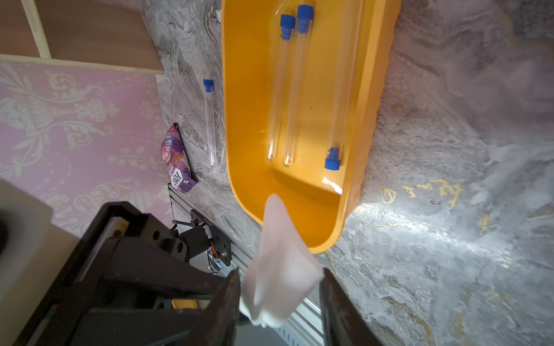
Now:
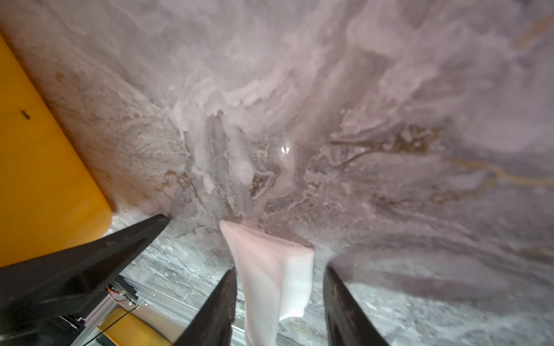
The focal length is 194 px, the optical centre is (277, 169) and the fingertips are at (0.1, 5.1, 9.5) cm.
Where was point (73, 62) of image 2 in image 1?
[424, 103]
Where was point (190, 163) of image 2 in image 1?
[474, 180]
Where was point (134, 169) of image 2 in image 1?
[396, 168]
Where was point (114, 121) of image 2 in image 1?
[418, 138]
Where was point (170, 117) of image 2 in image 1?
[490, 151]
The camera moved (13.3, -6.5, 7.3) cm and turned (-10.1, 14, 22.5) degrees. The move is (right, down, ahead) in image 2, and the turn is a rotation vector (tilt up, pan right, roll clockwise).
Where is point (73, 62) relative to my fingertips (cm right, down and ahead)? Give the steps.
In image 1: (424, 103)
Lens distortion: small
Corrected for the turn = (424, 103) rotated by (10.1, -14, -22.5) degrees = (331, 31)
Disparity in x = 331 − 73 = 258 px
Pixels from centre = 331 − 277 = 54 px
Depth = (focal length × move right − pixels from centre × move ahead) / disparity = (194 × 13.3 − 54 × 7.3) / 258 = (2580.2 − 394.2) / 258 = 2186 / 258 = 8.5 cm
Right of the camera ≈ -8.9 cm
Down from the camera ≈ -4.4 cm
Offset = (right, down, depth) − fingertips = (-8.9, -4.4, 8.5) − (0.1, 5.1, 9.5) = (-9.0, -9.5, -1.0) cm
Would the fingertips close on that exact spot? no
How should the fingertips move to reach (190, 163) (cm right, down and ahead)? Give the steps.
In image 1: (474, 180)
Lens distortion: small
Corrected for the turn = (474, 180) rotated by (10.1, -14, -22.5) degrees = (386, 90)
Disparity in x = 386 − 190 = 196 px
Pixels from centre = 386 − 277 = 109 px
Depth = (focal length × move right − pixels from centre × move ahead) / disparity = (194 × 13.3 − 109 × 7.3) / 196 = (2580.2 − 795.7) / 196 = 1784.5 / 196 = 9.1 cm
Right of the camera = (x − centre x) × depth / focal length = (190 − 277) × 9.1 / 194 = -4.1 cm
Down from the camera = (y − centre y) × depth / focal length = (163 − 169) × 9.1 / 194 = -0.3 cm
Offset = (right, down, depth) − fingertips = (-4.1, -0.3, 9.1) − (0.1, 5.1, 9.5) = (-4.2, -5.4, -0.4) cm
Would the fingertips close on that exact spot? no
